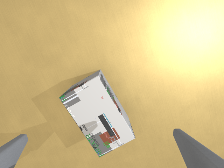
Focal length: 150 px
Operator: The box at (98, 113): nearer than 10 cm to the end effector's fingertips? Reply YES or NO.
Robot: YES
